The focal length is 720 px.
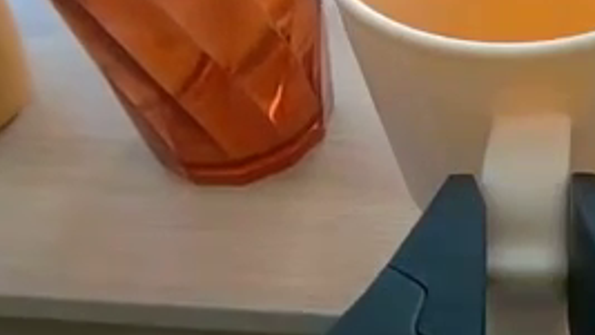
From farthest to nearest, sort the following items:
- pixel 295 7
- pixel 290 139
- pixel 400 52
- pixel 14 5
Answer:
pixel 14 5, pixel 290 139, pixel 295 7, pixel 400 52

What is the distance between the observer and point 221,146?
0.807 feet

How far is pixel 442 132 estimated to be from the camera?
125mm

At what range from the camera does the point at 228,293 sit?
0.757ft

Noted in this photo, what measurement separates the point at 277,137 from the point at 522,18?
0.319 ft

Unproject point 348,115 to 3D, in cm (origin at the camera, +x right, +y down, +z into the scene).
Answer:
(2.0, -2.0, 27.9)

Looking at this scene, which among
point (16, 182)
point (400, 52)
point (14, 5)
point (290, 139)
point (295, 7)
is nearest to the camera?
point (400, 52)

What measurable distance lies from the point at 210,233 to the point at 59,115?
0.327ft

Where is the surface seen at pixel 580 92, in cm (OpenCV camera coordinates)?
(4.4, -1.1, 10.6)

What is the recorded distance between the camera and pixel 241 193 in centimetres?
25.8

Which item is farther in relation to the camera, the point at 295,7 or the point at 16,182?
the point at 16,182

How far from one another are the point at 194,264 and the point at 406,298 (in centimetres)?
17.7

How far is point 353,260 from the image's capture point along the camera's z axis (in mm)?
229

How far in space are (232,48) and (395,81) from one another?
0.100m

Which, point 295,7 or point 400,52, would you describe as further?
point 295,7

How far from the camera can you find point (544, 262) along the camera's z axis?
9.3 cm

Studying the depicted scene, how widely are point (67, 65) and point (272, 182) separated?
125mm

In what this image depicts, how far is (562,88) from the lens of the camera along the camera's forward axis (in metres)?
0.105

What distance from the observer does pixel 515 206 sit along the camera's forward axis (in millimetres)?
96

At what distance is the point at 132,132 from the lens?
0.293 meters

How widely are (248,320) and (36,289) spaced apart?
6.8cm

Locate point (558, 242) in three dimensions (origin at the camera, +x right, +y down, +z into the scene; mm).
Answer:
(35, 10, 94)

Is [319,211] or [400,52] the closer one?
[400,52]
